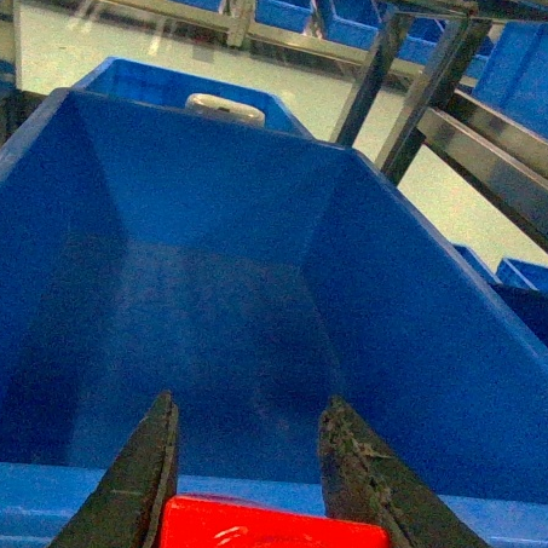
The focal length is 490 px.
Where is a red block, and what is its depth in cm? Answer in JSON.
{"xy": [275, 542], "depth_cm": 6.5}
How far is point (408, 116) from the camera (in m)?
0.91
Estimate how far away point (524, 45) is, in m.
0.89
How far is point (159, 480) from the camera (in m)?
0.07
